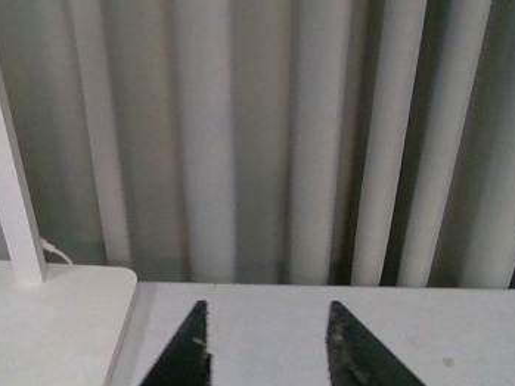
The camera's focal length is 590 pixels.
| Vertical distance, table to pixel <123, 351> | 0.0 inches. |
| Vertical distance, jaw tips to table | 12.0 inches. |
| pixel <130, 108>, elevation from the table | 6.4 inches. |
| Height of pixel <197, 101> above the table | 6.9 inches. |
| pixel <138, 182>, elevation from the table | 3.3 inches. |
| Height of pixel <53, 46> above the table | 8.7 inches. |
